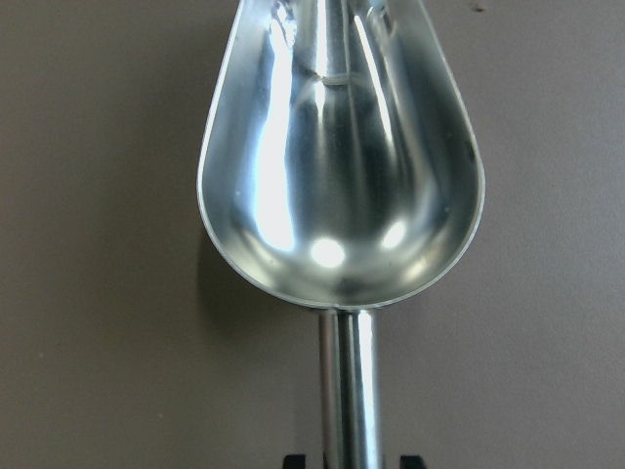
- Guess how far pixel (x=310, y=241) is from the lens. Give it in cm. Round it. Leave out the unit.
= 17
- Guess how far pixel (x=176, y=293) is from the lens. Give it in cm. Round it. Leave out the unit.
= 19
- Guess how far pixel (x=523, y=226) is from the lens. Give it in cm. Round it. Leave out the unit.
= 19
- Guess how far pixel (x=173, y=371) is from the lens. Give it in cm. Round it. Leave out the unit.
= 19
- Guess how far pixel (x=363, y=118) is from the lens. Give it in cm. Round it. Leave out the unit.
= 17
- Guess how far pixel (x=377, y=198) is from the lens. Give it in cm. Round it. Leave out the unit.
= 16
